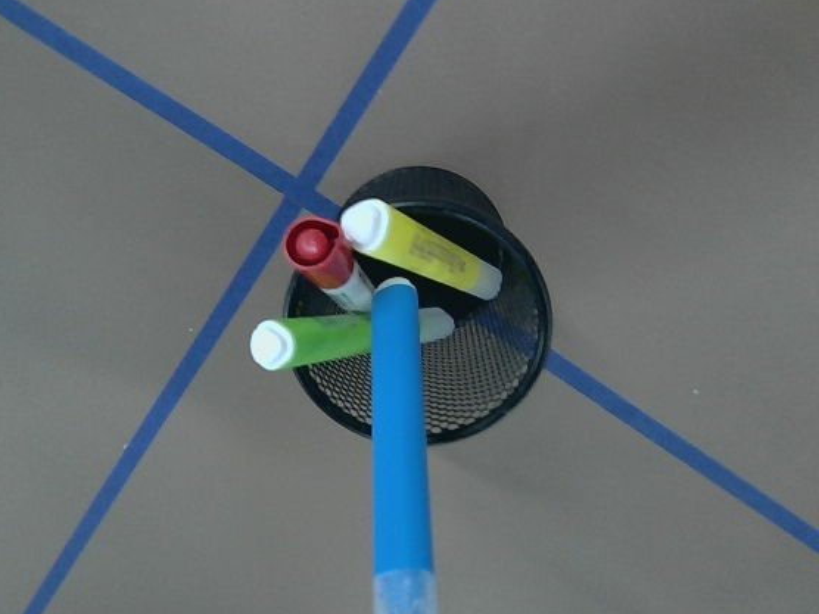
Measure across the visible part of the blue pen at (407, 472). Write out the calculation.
Real size ≈ 1.3 cm
Endpoints: (375, 474), (426, 471)
Apparent size = sqrt((426 - 375)^2 + (474 - 471)^2) = 51 px
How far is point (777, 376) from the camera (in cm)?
31.7
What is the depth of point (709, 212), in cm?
29.5
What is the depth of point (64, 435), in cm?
37.1
